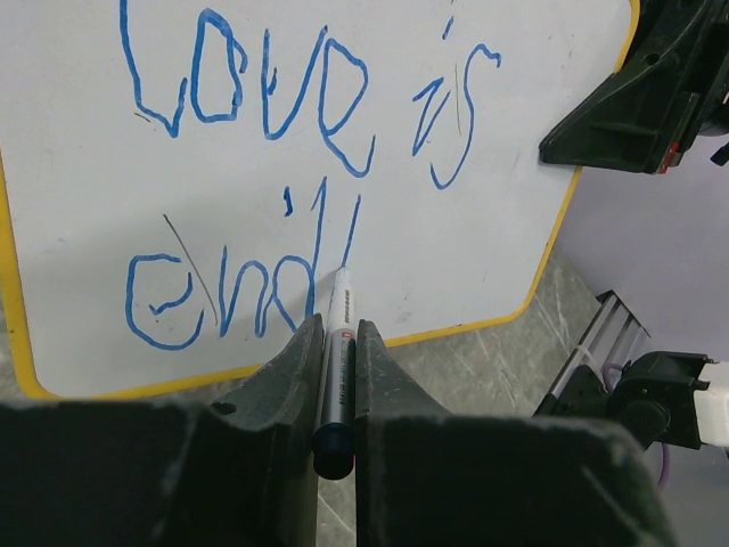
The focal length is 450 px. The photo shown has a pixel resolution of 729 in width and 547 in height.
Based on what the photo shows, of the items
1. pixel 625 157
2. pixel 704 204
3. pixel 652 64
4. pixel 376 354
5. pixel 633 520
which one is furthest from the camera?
pixel 704 204

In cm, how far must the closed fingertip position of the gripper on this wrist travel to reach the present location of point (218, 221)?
6.6

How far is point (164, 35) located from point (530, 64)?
16.9cm

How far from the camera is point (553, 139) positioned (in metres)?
0.250

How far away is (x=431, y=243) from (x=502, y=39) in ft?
0.333

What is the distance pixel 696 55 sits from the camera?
251 millimetres

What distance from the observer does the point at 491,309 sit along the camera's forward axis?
298 mm

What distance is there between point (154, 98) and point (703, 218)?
2.226 feet

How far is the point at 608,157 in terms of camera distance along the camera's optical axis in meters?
0.276

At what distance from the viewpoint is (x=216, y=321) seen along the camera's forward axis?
188mm

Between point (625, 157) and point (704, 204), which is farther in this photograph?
point (704, 204)

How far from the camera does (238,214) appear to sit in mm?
172

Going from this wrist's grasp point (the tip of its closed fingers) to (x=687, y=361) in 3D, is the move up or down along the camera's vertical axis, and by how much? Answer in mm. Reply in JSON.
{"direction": "down", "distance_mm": 62}

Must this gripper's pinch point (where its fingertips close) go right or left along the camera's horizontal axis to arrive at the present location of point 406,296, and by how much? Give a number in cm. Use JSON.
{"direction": "right", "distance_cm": 3.0}

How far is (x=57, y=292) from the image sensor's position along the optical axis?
0.490 ft

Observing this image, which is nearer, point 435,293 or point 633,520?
point 633,520

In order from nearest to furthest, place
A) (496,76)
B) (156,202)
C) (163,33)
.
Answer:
(163,33) < (156,202) < (496,76)

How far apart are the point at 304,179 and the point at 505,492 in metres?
0.163

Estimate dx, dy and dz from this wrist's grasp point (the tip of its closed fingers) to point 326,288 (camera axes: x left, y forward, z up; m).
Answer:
(0.011, 0.063, 0.012)

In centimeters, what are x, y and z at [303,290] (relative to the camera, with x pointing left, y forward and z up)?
(2.7, 20.5, -0.6)

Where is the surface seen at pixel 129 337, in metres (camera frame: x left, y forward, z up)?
(0.090, 0.170, -0.024)

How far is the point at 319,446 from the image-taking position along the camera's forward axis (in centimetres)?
9.1

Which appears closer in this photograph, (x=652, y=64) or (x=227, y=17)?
(x=227, y=17)

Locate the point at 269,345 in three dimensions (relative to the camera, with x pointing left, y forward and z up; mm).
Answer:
(44, 209, -33)

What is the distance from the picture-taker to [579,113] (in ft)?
0.826

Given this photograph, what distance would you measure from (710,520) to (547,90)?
0.626 m

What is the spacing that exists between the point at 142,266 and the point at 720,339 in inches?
29.82
